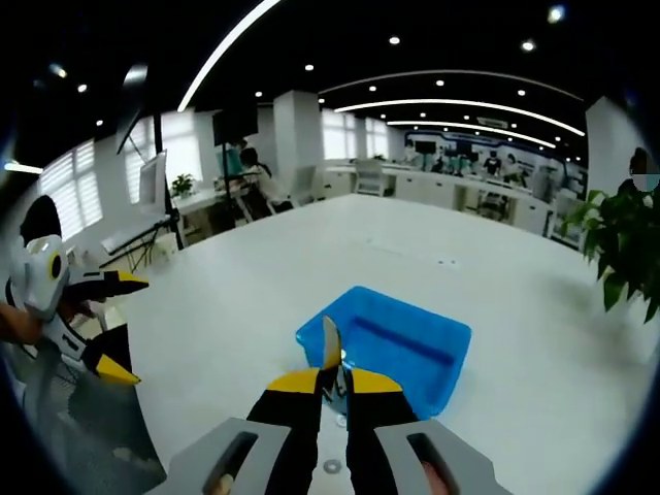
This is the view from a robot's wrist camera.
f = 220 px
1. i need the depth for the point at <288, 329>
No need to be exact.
Approx. 302 mm.
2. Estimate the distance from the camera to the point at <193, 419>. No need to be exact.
Approx. 161 mm.
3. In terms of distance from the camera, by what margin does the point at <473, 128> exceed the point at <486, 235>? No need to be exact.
Approx. 3115 mm.
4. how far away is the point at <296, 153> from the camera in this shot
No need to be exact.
Approx. 3577 mm.
